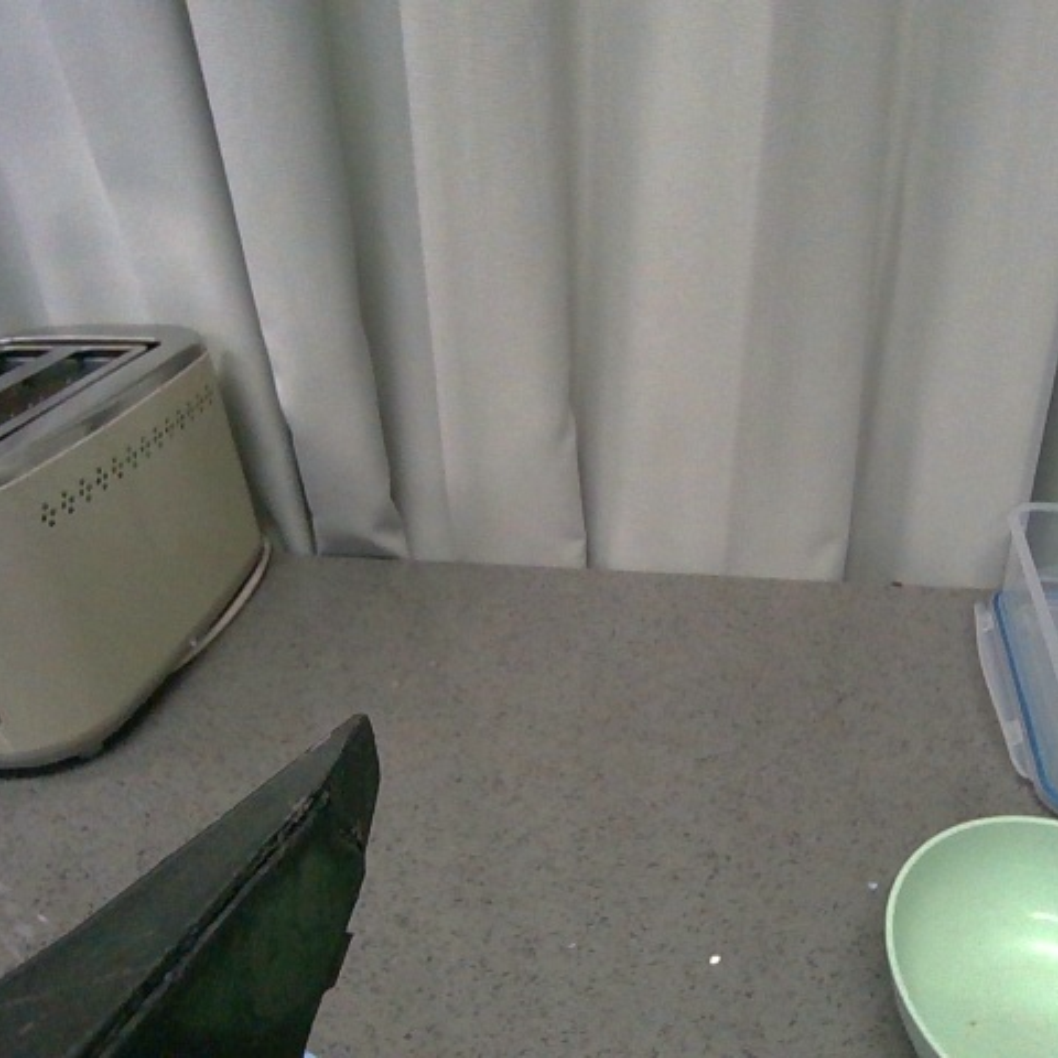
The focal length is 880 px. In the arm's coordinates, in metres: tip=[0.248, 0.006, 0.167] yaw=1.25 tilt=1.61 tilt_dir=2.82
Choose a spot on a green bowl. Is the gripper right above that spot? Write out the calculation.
Green bowl: at (1023, 953)
Going straight down, the gripper lands: below the image
Gap right in the image ≈ 0.147 m
Gap up in the image ≈ 0.171 m
Image right, in the arm's axes = (cos(yaw), sin(yaw)) = (cos(1.25), sin(1.25)) = (0.315, 0.949)
Image up, in the arm's axes = (-sin(yaw), cos(yaw)) = (-0.949, 0.315)
Move = gap right × image right + gap up × image up = 0.147 × (0.315, 0.949) + 0.171 × (-0.949, 0.315) = (-0.116, 0.193) m
Goal = tip + move = (0.248, 0.006) + (-0.116, 0.193) = (0.132, 0.199) m
Length of the move = √((-0.116)² + 0.193²) = 0.225 m
Lined up (within 0.02 m)? 0.225 ≥ 0.02, so no
